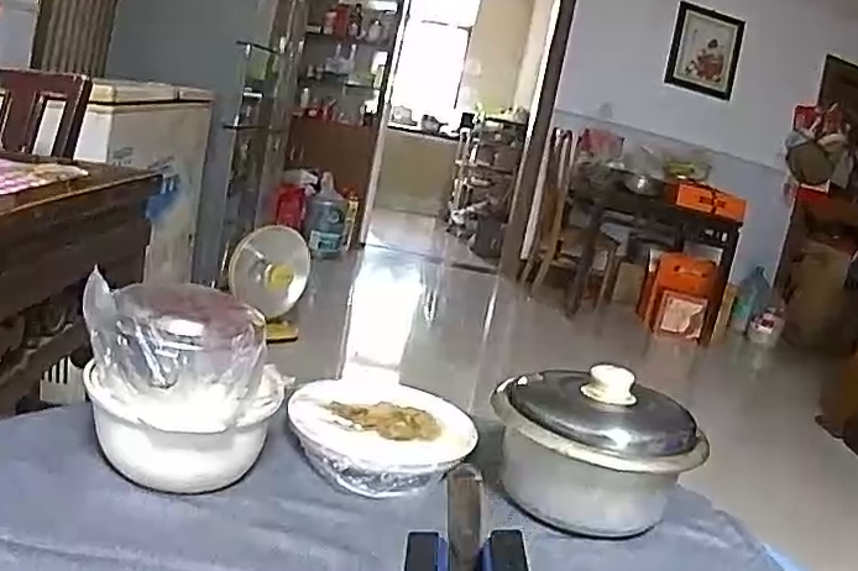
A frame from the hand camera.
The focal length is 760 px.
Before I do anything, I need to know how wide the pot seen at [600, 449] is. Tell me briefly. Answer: Measured across, the pot seen at [600, 449] comes to 19.9 centimetres.
